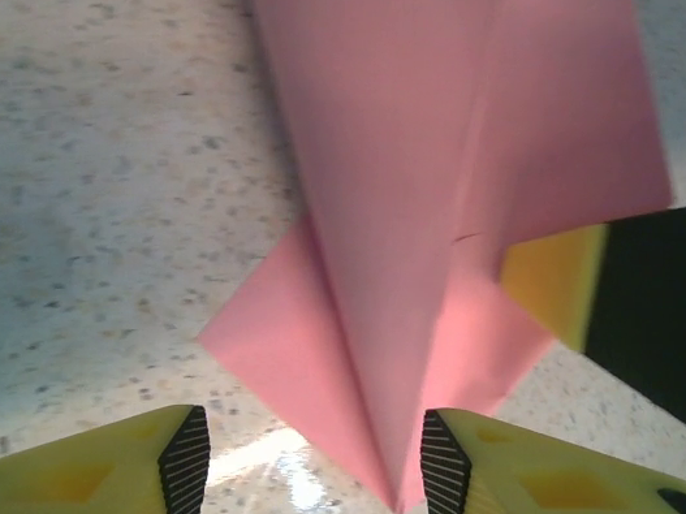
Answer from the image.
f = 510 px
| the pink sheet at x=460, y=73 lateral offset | right: 4.5 cm |
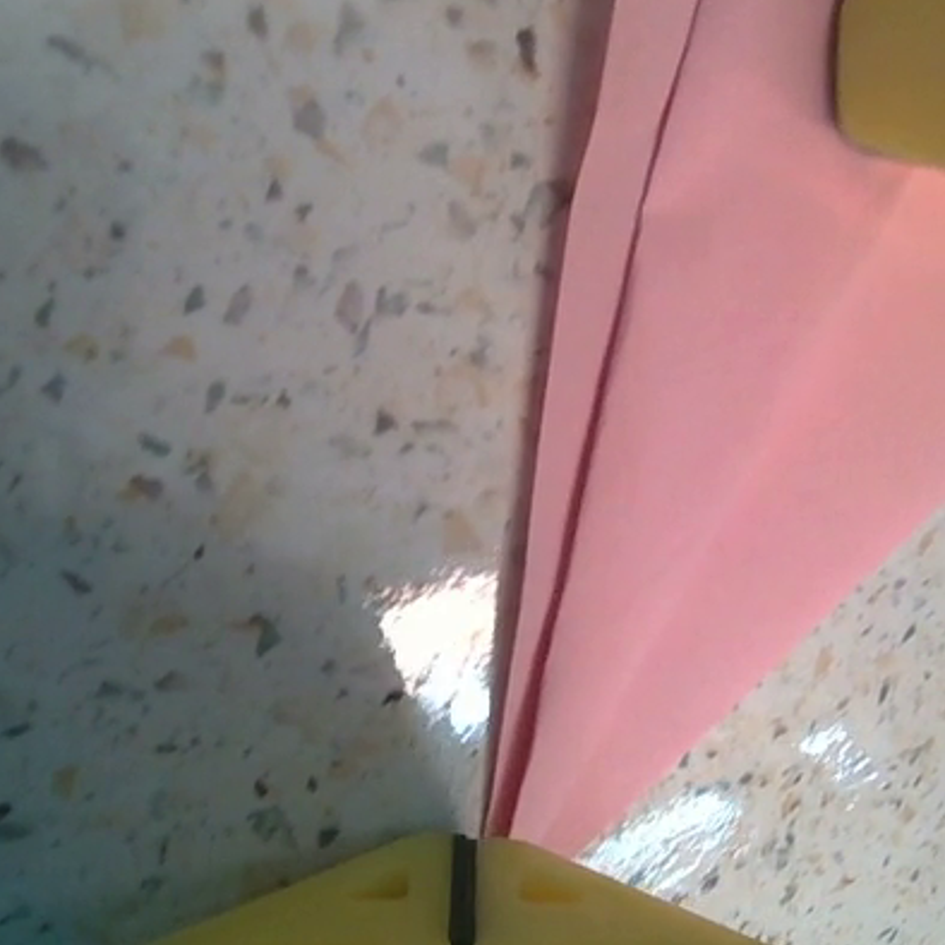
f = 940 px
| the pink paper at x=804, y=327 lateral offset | right: 3.6 cm |
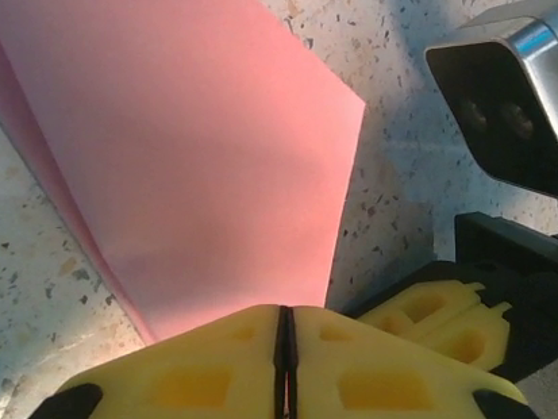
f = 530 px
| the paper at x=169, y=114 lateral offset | left: 2.3 cm |
